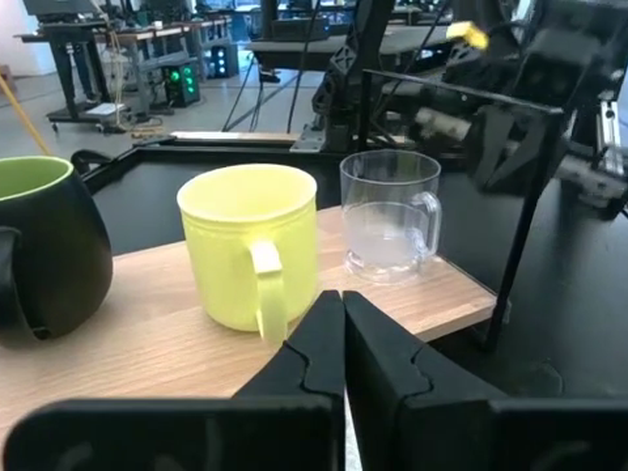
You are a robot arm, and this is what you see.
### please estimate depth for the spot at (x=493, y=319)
Approx. 313 millimeters

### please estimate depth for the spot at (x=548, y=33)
Approx. 330 millimeters

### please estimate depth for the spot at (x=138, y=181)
Approx. 659 millimeters

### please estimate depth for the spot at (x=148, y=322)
Approx. 298 millimeters

